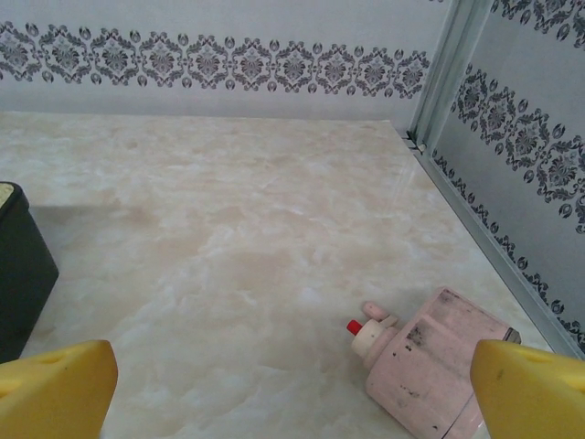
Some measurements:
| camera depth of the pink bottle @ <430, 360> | 0.21 metres. |
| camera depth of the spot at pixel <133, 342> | 0.25 metres. |
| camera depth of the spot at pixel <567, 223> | 0.35 metres. |
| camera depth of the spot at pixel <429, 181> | 0.45 metres. |
